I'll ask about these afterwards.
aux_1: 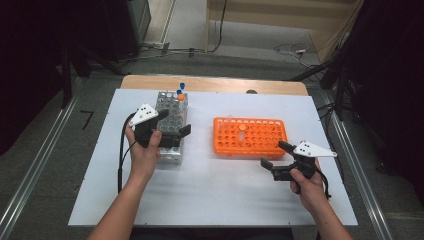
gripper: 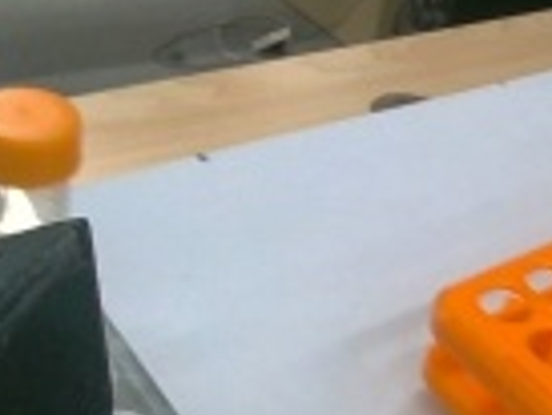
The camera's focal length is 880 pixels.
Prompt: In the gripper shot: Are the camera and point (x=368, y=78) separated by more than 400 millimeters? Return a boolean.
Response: true

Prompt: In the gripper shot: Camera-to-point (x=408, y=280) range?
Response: 352 millimeters

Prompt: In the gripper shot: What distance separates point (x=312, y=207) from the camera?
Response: 387 millimeters

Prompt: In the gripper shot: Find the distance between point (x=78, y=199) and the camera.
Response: 378 millimeters

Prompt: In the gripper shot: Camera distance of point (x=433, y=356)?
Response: 286 millimeters

